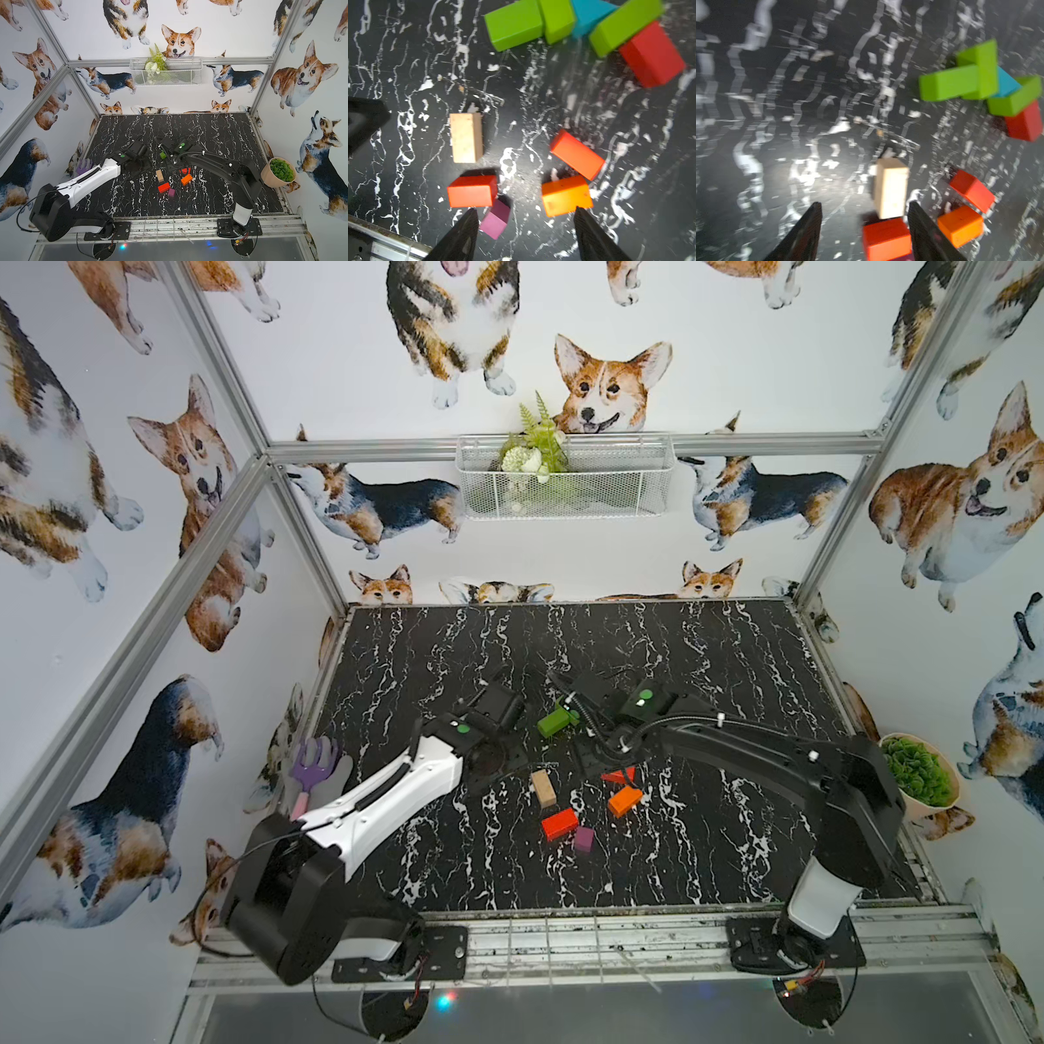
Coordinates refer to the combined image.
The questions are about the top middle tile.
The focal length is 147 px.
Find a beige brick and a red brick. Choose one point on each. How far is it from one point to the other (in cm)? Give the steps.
Beige brick: pixel (465, 137), depth ≈ 18.0 cm
Red brick: pixel (652, 54), depth ≈ 15.5 cm
Offset across the image ≈ 22.4 cm
Depth offset = 18.0 − 15.5 = 2.5 cm
Distance = √(offset across the image² + depth offset²) = √(22.4² + 2.5²) = 22.5 cm
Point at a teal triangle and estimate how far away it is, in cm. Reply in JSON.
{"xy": [588, 16], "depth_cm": 15.4}
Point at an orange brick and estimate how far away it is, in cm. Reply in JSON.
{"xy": [566, 196], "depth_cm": 18.2}
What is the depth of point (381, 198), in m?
0.237
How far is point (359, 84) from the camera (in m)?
0.214
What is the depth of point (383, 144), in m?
0.224
